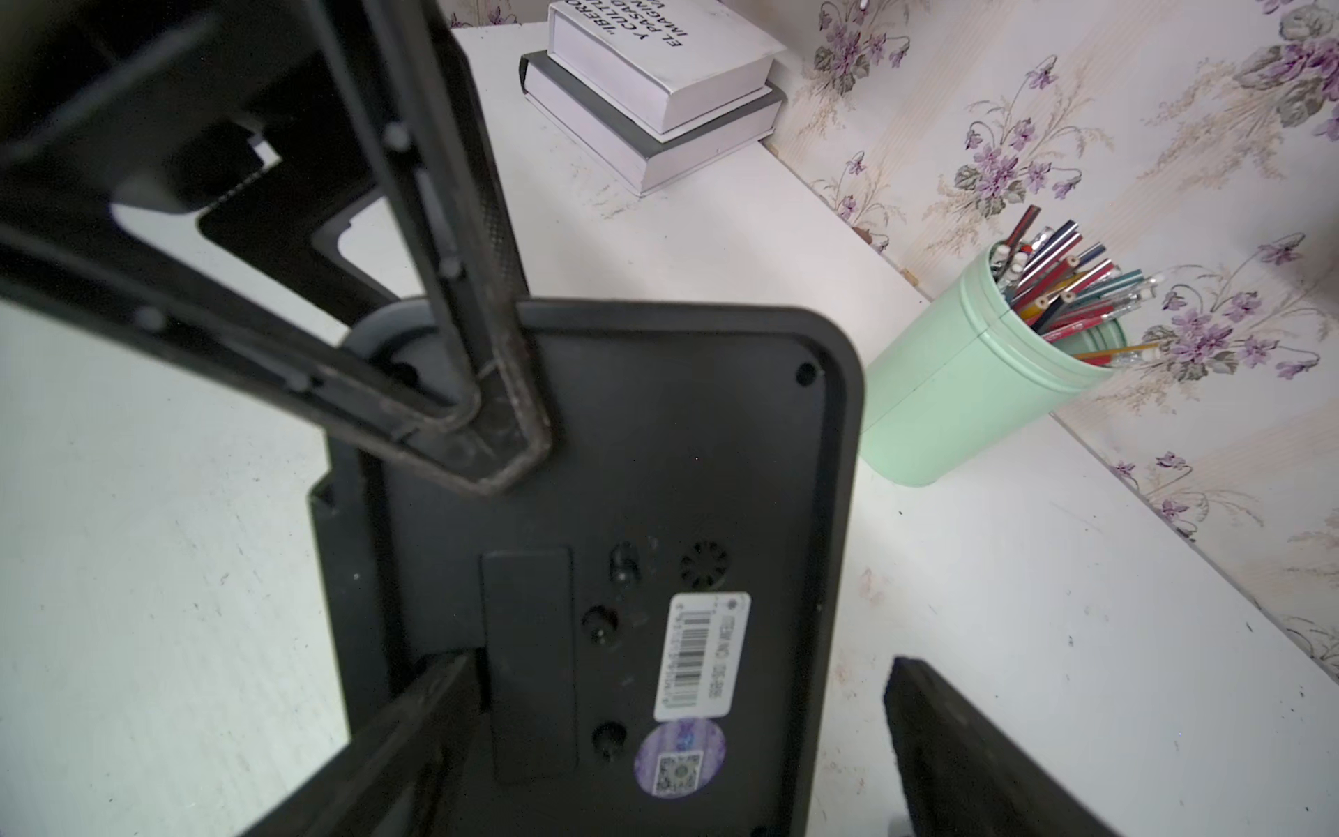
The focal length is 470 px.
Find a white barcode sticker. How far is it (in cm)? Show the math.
Pixel: (708, 617)
Edge pixels: (692, 717), (711, 592)
Apparent size = sqrt((711 - 692)^2 + (717 - 592)^2) = 126 px
Actual size ≈ 2.9 cm
Depth = focal length * actual size / apparent size = 470 * 2.9 / 126 = 10.8 cm
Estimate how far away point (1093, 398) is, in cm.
50.7
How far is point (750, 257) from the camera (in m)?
0.48
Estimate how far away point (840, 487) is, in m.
0.10
